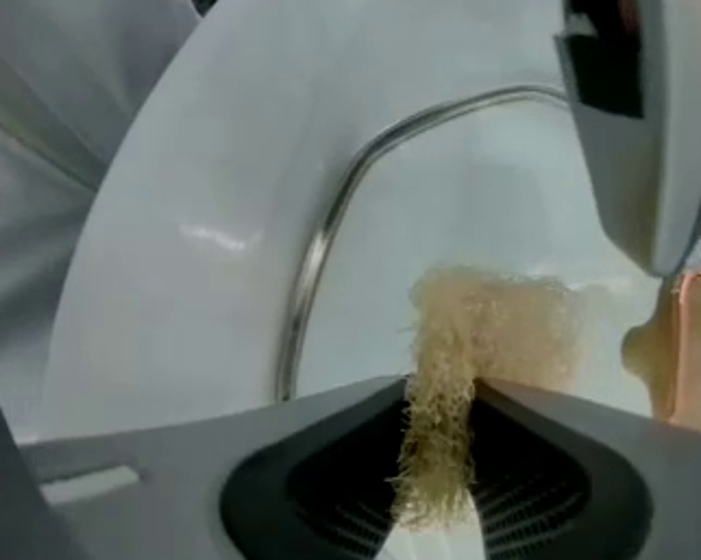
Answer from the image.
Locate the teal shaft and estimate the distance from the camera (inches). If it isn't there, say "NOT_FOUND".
NOT_FOUND

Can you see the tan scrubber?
Yes

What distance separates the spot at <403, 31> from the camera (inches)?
Approximately 6.1 inches

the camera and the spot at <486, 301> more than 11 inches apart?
No

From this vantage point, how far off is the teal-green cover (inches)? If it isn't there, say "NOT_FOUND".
NOT_FOUND

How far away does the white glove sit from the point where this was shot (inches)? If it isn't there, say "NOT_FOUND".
NOT_FOUND

